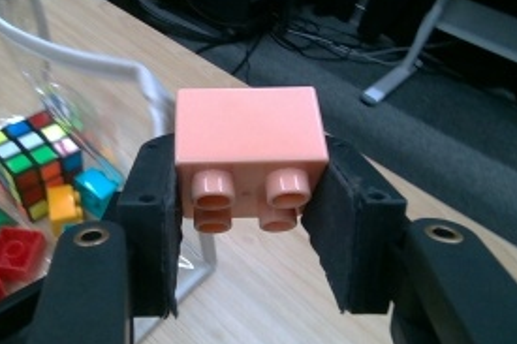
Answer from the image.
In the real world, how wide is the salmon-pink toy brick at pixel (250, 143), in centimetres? I'd put it at 3.1 centimetres.
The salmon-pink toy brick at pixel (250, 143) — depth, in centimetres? The salmon-pink toy brick at pixel (250, 143) sits about 8.6 centimetres away.
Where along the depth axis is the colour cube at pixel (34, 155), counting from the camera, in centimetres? It's 31.0 centimetres away.
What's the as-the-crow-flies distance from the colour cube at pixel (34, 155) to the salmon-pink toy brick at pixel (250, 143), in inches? About 10.5 inches apart.
